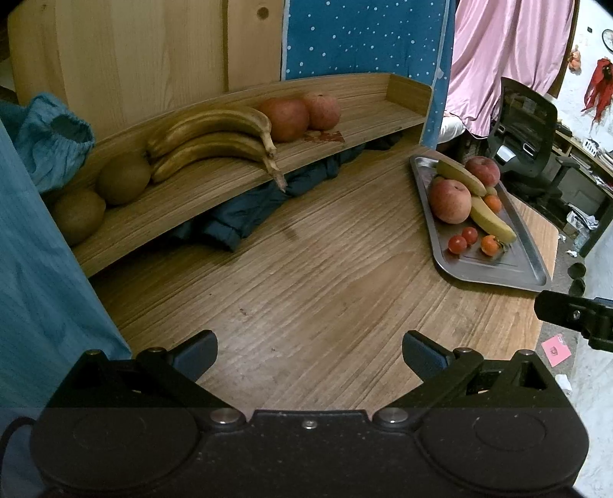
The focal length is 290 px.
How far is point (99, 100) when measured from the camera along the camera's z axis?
0.692 feet

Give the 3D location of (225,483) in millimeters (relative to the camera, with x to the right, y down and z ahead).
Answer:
(-15, 39, 38)

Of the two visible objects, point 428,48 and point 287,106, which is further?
point 428,48

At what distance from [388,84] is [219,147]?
43.6cm

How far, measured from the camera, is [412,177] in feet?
1.506

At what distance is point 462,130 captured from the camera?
5.737 ft

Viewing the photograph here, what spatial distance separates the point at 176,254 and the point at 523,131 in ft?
5.603

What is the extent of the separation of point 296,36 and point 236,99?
0.148 m

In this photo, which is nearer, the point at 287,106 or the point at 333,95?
the point at 287,106

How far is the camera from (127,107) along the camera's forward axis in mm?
243

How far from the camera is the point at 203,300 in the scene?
0.894 ft

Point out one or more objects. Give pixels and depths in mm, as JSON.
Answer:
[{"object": "banana", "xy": [492, 222], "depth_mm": 356}, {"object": "raised shelf", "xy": [214, 192], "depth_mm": 280}, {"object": "large apple", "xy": [448, 200], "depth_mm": 350}, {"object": "small orange", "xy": [489, 245], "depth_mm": 332}, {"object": "metal tray", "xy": [494, 268], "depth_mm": 330}]

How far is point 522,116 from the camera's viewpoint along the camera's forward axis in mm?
1106

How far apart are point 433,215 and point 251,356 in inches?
12.46

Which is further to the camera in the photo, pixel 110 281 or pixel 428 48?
pixel 428 48

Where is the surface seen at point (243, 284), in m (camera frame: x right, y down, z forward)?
(-0.067, 0.021, 0.289)

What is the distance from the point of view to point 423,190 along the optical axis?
1.336ft

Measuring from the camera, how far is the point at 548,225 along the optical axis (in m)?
0.414
